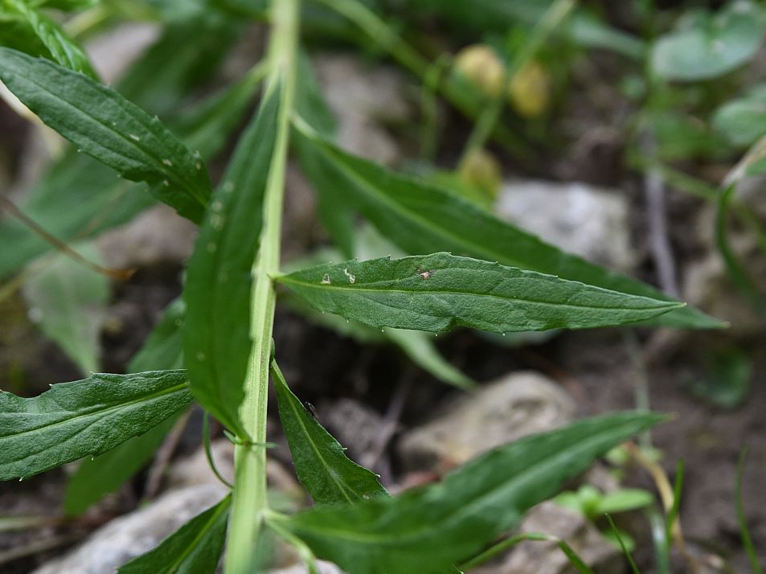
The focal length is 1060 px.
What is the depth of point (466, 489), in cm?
15.3
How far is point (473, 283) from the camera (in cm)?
18.6
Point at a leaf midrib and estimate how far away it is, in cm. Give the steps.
Pixel: (479, 294)
Endpoints: (278, 278), (682, 303)
Size in pixels = sqrt((682 - 278)^2 + (303 - 278)^2) = 405 px
Real size: about 7.4 cm
Depth = focal length * real size / size in pixels = 1060 * 7.4 / 405 = 19.4 cm
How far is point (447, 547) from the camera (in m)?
0.153
